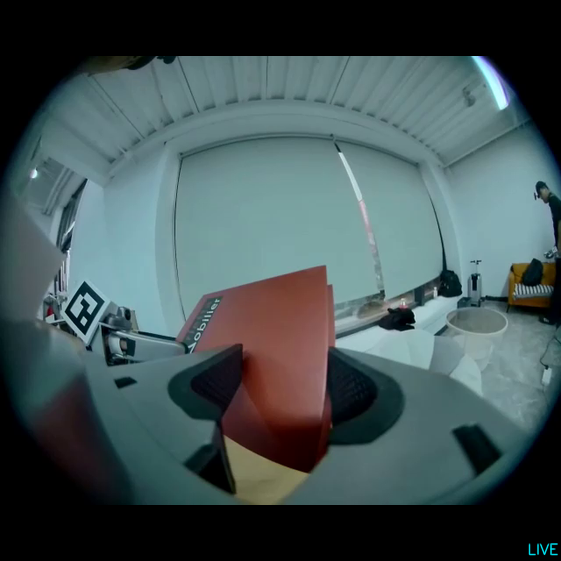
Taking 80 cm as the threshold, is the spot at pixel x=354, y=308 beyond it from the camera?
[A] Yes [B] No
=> [A] Yes
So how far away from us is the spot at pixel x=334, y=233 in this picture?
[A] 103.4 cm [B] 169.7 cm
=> [A] 103.4 cm
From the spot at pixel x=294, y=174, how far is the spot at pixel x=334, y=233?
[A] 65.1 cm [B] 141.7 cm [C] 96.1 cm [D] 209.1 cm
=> [A] 65.1 cm
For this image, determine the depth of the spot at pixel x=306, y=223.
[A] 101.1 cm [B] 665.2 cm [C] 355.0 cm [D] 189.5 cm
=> [A] 101.1 cm
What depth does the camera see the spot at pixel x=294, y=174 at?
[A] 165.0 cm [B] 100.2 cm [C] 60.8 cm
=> [B] 100.2 cm
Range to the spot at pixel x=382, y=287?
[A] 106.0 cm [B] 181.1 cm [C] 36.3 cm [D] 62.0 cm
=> [A] 106.0 cm
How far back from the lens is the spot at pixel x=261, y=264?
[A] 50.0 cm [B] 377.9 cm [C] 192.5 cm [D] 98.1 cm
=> [D] 98.1 cm
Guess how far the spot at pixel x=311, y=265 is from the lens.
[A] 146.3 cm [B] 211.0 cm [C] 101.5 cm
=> [C] 101.5 cm
